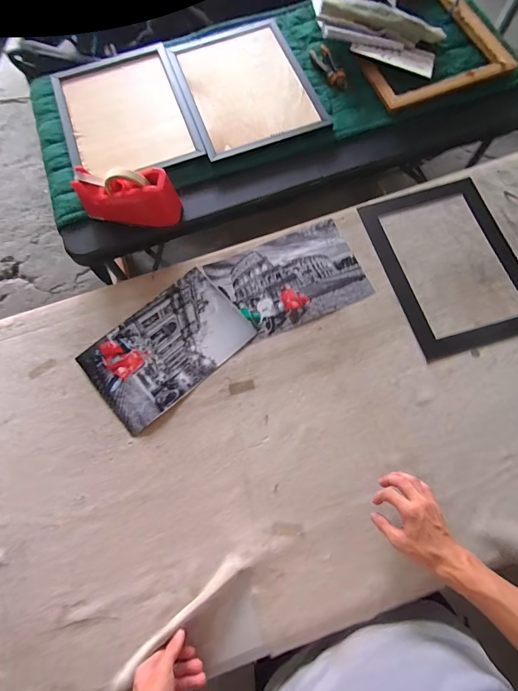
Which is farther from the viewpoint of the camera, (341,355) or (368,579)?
(341,355)

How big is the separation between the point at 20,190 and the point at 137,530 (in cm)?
197.6

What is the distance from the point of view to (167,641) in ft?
1.630

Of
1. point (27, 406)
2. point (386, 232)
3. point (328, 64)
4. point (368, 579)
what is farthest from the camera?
point (328, 64)

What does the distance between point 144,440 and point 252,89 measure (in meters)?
0.882

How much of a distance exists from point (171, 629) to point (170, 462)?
237 millimetres

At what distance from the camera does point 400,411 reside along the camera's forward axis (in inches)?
24.71

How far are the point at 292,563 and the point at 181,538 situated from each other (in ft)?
0.610

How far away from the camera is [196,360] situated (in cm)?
68.0

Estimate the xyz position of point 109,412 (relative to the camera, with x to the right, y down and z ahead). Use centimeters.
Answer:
(-28.2, 12.6, 65.3)

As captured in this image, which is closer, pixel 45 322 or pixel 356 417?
pixel 356 417

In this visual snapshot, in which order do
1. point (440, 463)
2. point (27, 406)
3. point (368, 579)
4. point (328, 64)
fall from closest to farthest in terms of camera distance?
point (368, 579) < point (440, 463) < point (27, 406) < point (328, 64)

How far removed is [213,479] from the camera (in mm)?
610

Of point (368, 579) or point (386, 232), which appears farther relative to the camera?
point (386, 232)

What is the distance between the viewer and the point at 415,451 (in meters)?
0.606

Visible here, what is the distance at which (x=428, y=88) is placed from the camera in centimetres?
85.1

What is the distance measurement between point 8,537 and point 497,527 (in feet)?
2.639

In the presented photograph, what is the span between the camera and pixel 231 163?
2.744 ft

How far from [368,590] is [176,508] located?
1.078 feet

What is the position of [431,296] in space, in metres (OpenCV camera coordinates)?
(0.351, -0.100, 0.706)

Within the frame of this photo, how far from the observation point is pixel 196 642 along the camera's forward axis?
50.4 centimetres

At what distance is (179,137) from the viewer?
2.787 ft

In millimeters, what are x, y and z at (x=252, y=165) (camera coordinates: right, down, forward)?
(-15, -436, 843)
